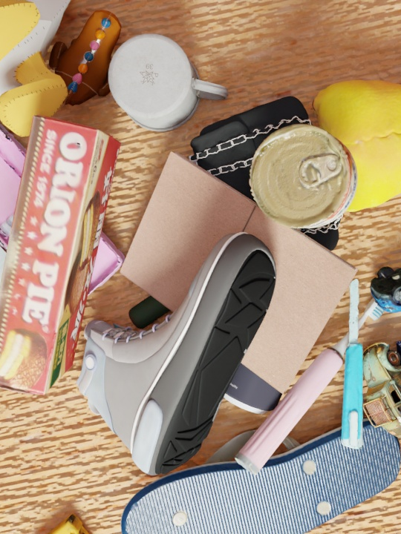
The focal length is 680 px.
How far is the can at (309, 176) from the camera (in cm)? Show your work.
Edges: (249, 176), (356, 176)
Physical span parallel to the image plane ≈ 9.0 cm
Apparent span = 356 - 249 = 107 px
Depth = focal length × physical span / apparent span = 680 × 9.0 / 107 = 57.2 cm
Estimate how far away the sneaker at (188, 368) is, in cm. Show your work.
Edges: (78, 390), (274, 266)
Physical span parallel to the image plane ≈ 21.8 cm
Apparent span = √((274 - 78)² + (390 - 266)²) = 232 px
Depth = focal length × physical span / apparent span = 680 × 21.8 / 232 = 63.9 cm
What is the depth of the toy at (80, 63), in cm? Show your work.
Edges: (96, 10), (78, 104)
Physical span parallel to the image plane ≈ 9.2 cm
Apparent span = √((96 - 78)² + (104 - 10)²) = 96 px
Depth = focal length × physical span / apparent span = 680 × 9.2 / 96 = 65.2 cm
